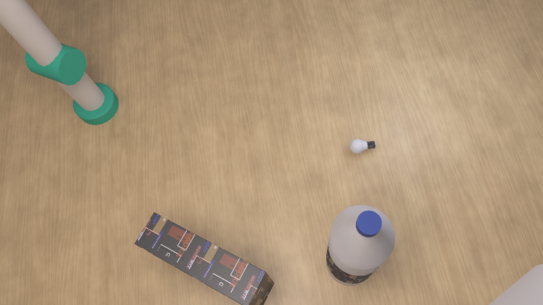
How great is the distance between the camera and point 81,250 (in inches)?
34.18

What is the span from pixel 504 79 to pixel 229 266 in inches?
27.55

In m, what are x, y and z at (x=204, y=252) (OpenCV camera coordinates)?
(-0.106, 0.158, 0.686)

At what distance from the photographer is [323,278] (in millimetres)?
807

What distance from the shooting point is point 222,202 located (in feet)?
2.892

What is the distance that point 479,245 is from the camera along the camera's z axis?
0.806 m

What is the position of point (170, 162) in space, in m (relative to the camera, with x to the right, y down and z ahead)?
(-0.215, 0.022, 0.926)

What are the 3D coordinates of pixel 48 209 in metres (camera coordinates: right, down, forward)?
(-0.466, 0.119, 0.909)

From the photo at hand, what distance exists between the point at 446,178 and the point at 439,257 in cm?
15.7

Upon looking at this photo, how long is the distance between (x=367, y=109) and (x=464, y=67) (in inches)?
9.25

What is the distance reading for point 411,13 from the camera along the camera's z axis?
1019 millimetres

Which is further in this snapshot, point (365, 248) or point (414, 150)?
point (414, 150)

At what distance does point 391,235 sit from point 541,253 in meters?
0.396

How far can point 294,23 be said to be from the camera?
103.8 centimetres

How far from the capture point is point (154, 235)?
2.311ft

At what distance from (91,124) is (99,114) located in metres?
0.044

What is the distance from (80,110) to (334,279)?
25.30 inches

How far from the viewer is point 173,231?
0.704 meters

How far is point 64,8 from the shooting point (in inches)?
44.05
